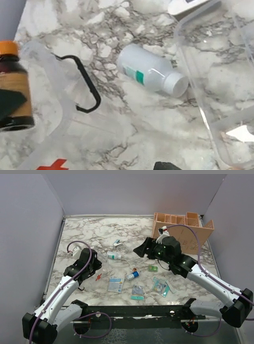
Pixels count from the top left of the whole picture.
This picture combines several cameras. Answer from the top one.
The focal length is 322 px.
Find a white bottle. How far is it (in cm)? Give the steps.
Location: (148, 73)
Opposite edges: (121, 52), (185, 91)
Apparent size = sqrt((185 - 121)**2 + (91 - 52)**2) = 75 px
Actual size ~ 10.3 cm
Depth = focal length * actual size / apparent size = 322 * 10.3 / 75 = 44.2 cm
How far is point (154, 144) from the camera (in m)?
0.43
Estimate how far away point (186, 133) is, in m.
0.40
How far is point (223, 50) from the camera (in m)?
0.39
